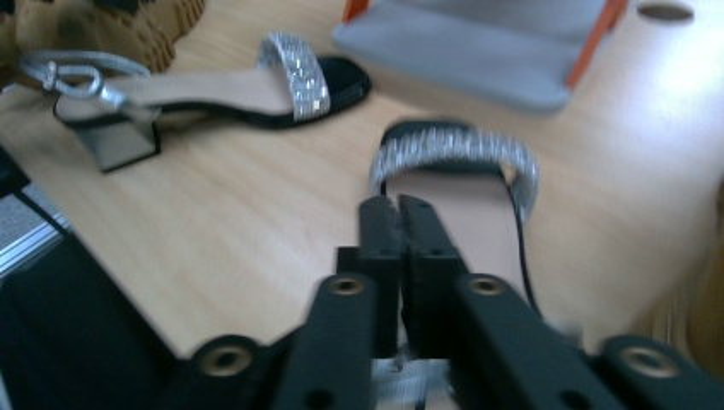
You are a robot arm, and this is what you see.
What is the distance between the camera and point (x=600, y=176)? Somewhere near 25.3 centimetres.
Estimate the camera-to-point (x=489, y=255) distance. About 20.7 centimetres from the camera.
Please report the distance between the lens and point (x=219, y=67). That's 38.7 centimetres.
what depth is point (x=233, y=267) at 23.4 centimetres or so.
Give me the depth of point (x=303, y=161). Approximately 28.8 centimetres.
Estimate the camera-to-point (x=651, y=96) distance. 29.9 centimetres, roughly.
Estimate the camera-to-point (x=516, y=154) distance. Roughly 20.8 centimetres from the viewpoint.
